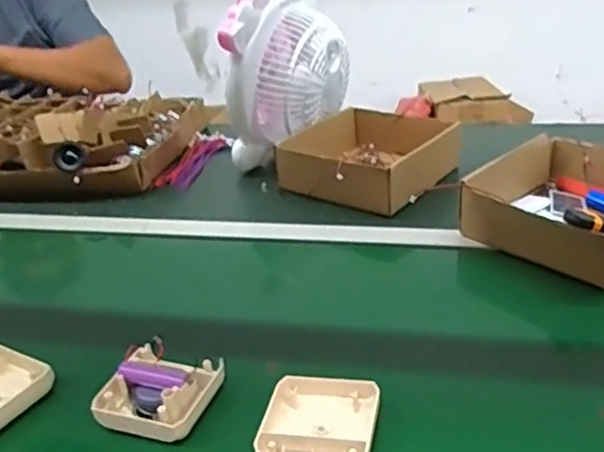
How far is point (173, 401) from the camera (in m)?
0.553
